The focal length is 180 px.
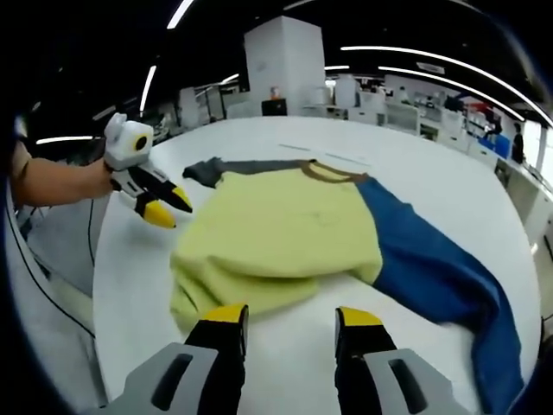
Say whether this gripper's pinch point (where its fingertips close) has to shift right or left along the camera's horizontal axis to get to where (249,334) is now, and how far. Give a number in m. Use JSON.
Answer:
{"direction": "left", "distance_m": 0.040}

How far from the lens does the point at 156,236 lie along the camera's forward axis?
230 mm

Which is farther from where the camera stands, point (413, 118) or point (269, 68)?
point (269, 68)

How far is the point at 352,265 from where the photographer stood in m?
0.149

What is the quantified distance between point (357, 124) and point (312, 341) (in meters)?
0.931

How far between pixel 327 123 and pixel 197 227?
864mm

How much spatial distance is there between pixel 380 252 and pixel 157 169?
13.65 inches

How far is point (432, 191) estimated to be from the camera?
258 millimetres

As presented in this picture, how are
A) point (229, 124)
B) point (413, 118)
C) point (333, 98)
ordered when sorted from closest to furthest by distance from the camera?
1. point (229, 124)
2. point (413, 118)
3. point (333, 98)

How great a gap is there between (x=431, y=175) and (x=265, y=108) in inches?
108.89

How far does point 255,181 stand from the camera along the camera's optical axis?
0.320 meters

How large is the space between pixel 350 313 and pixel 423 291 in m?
0.102

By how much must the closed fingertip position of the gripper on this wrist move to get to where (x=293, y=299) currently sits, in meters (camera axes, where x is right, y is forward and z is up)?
(-0.005, 0.013, -0.009)

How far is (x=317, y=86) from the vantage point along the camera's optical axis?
2486mm

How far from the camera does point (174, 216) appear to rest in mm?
266

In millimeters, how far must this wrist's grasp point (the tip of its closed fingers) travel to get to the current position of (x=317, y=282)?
31

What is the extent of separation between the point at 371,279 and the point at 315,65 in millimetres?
3502

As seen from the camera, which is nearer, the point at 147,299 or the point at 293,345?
the point at 293,345

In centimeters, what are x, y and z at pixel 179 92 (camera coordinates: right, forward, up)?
(-329.9, 390.4, 400.8)

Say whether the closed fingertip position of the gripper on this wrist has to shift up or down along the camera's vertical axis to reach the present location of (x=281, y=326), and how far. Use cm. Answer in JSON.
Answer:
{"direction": "down", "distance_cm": 2.6}

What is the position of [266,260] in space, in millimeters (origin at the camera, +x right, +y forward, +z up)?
(-15, 137, -30)

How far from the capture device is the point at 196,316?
118 millimetres

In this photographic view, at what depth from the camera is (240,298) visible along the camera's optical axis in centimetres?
13.0

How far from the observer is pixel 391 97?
3922 mm

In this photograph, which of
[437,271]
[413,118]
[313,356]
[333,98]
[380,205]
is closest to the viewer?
[313,356]

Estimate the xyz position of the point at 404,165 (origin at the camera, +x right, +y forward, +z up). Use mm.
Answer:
(281, 352, 131)

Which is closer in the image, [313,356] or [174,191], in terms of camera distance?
[313,356]
